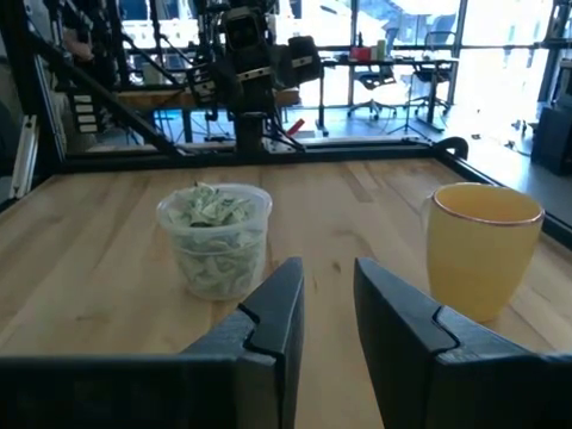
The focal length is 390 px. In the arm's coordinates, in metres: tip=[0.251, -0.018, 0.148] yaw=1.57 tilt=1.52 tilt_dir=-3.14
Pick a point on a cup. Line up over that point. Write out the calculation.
Cup: pixel (495, 206)
Spot straight below the gripper: below the picture
Gap right in the picture ≈ 0.159 m
Gap up in the picture ≈ 0.225 m
Picture right, in the arm's axes = (cos(yaw), sin(yaw)) = (cos(1.57), sin(1.57)) = (0.001, 1.000)
Picture up, in the arm's axes = (-sin(yaw), cos(yaw)) = (-1.000, 0.001)
Move = gap right × picture right + gap up × picture up = 0.159 × (0.001, 1.000) + 0.225 × (-1.000, 0.001) = (-0.225, 0.159) m
Goal = tip + move = (0.251, -0.018) + (-0.225, 0.159) = (0.026, 0.141) m
Length of the move = √((-0.225)² + 0.159²) = 0.276 m
Lined up before the move (within 0.02 m)? 0.276 ≥ 0.02, so no
